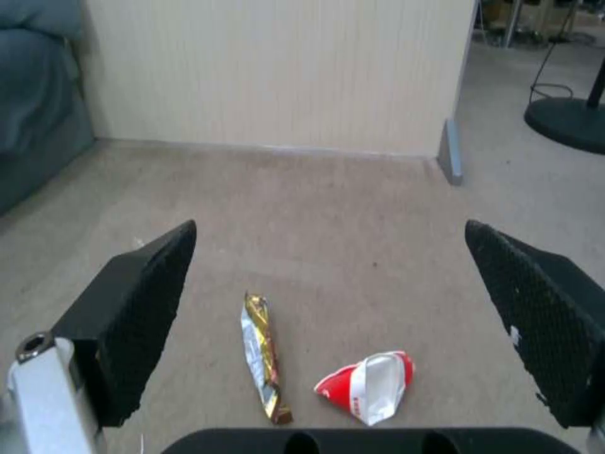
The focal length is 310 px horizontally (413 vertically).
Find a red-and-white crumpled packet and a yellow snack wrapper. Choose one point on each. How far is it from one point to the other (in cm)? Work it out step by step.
Red-and-white crumpled packet: pixel (370, 384), depth: about 46.0 cm
Yellow snack wrapper: pixel (264, 357), depth: about 49.2 cm
Offset in the image plane: about 16.4 cm
Depth offset = 49.2 - 46.0 = 3.2 cm
Total distance = sqrt(offset in the image plane^2 + depth offset^2) = sqrt(16.4^2 + 3.2^2) = 16.7 cm
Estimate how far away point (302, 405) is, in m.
0.47
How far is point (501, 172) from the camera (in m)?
1.00
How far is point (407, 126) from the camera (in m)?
1.03
